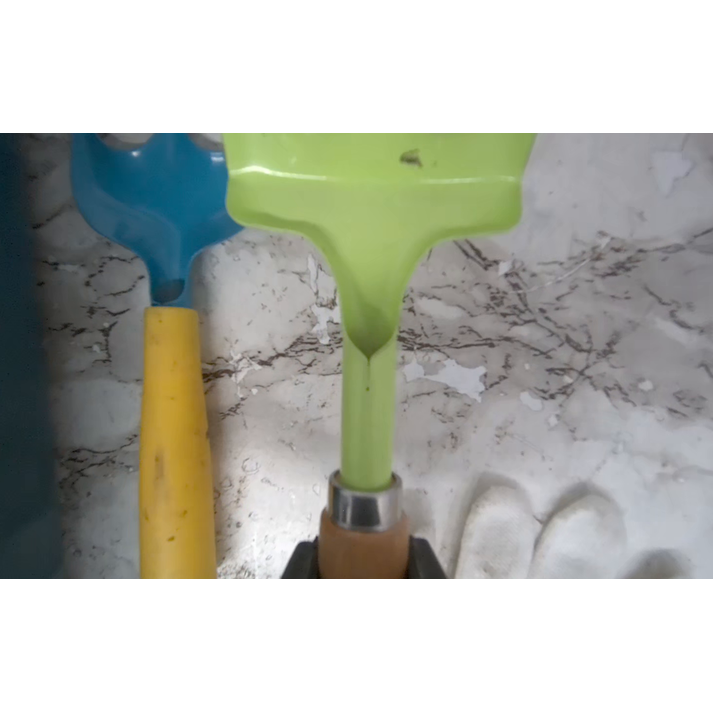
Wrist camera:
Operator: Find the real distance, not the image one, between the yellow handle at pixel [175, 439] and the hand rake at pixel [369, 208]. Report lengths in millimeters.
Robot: 92 mm
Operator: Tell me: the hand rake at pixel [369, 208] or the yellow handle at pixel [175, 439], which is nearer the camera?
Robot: The hand rake
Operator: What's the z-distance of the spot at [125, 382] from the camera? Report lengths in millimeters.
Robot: 127 mm
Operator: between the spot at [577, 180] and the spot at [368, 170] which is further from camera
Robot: The spot at [577, 180]
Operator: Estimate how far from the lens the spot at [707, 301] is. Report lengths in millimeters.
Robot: 132 mm
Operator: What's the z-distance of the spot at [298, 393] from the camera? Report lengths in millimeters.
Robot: 129 mm
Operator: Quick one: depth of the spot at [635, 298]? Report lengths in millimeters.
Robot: 131 mm
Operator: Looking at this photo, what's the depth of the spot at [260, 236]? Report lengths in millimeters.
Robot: 127 mm
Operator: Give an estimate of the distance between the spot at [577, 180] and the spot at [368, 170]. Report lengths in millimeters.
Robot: 98 mm
